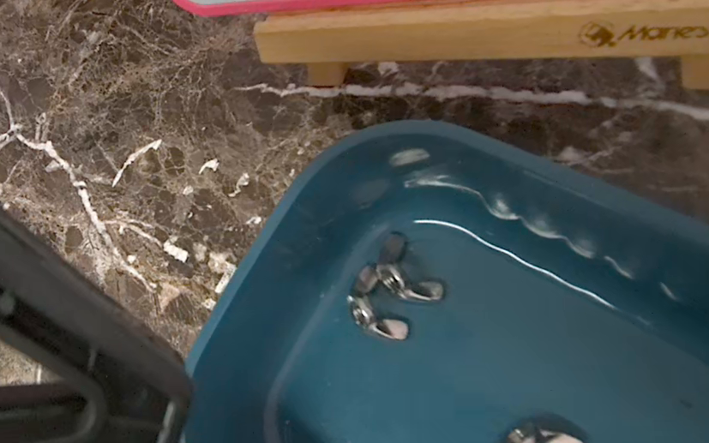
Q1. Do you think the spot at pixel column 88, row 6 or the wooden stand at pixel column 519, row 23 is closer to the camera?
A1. wooden stand at pixel column 519, row 23

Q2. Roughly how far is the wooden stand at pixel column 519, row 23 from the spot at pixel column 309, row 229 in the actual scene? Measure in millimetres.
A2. 106

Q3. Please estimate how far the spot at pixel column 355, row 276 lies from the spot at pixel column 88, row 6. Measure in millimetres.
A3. 288

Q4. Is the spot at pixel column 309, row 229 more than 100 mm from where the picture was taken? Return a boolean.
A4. True

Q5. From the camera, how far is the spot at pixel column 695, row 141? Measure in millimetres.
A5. 273

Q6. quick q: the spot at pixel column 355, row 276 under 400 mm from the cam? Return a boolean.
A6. True

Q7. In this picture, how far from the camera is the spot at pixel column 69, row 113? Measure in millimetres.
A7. 372

